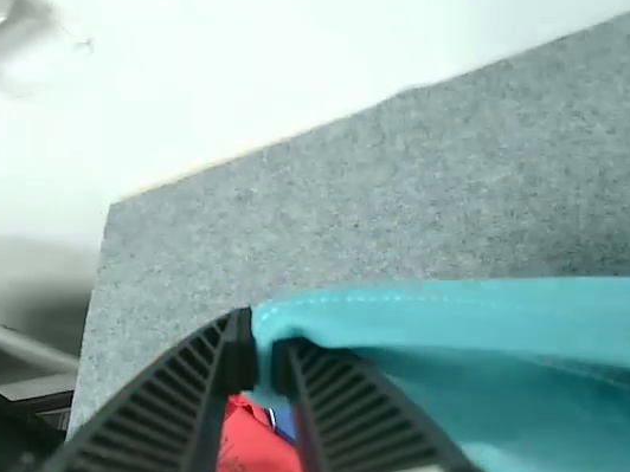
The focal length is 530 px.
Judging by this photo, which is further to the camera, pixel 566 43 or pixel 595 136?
pixel 566 43

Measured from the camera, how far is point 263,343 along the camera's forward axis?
12.3cm

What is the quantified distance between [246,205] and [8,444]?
1.193 ft

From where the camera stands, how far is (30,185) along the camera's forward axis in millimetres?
646

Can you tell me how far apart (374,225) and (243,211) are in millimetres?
147

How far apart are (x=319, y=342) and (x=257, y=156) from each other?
1.507ft

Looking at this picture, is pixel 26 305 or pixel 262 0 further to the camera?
pixel 26 305

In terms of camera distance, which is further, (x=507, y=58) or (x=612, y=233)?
(x=507, y=58)

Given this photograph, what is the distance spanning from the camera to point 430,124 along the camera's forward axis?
477 millimetres

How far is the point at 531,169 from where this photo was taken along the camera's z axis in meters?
0.41

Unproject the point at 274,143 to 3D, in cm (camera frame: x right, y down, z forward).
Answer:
(-4.3, -9.7, 56.0)

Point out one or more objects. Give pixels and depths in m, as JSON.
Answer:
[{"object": "red cloth", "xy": [250, 470], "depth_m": 0.347}]

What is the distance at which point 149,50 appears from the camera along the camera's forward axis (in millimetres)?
484

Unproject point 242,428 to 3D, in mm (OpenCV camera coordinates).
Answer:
(-50, 133, 368)

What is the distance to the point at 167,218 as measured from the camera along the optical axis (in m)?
0.58

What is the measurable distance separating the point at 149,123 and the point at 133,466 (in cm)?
52.3

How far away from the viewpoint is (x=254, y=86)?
0.51 metres

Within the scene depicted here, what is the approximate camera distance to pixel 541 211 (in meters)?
0.40
